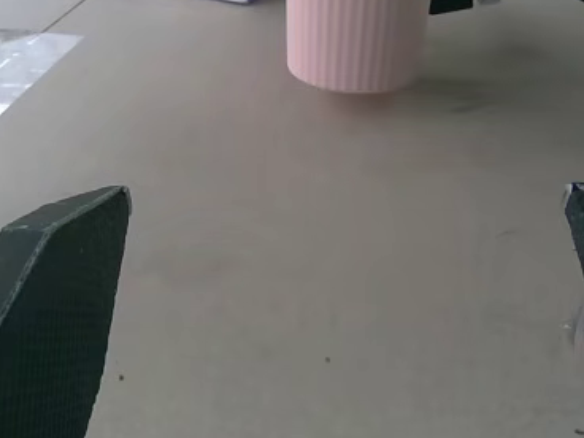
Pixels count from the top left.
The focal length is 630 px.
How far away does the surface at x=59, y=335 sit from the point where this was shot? The distance from the camera to the surface at x=59, y=335 is 7.5 centimeters.
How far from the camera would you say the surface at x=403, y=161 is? In camera coordinates, the surface at x=403, y=161 has a depth of 29.9 centimeters.
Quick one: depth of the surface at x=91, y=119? Seen from the camera, the surface at x=91, y=119 lies at a depth of 32.2 centimeters.
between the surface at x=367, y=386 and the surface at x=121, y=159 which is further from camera Given the surface at x=367, y=386 and the surface at x=121, y=159, the farther one from the lens is the surface at x=121, y=159.
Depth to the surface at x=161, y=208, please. The depth of the surface at x=161, y=208 is 26.9 centimeters.
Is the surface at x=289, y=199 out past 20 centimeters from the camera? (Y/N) Y
